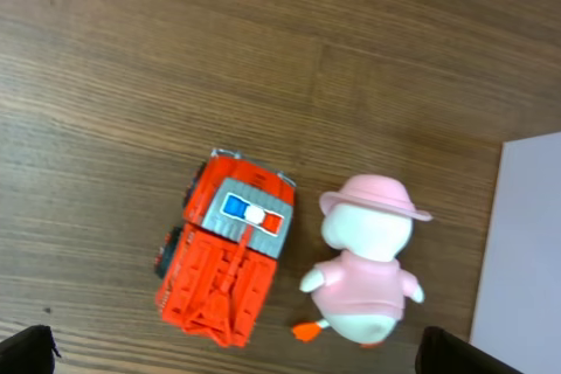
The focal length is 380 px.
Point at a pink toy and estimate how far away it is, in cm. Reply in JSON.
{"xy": [358, 284], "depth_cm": 22.1}
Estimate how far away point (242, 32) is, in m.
0.250
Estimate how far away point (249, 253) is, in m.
0.184
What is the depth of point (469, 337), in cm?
28.0
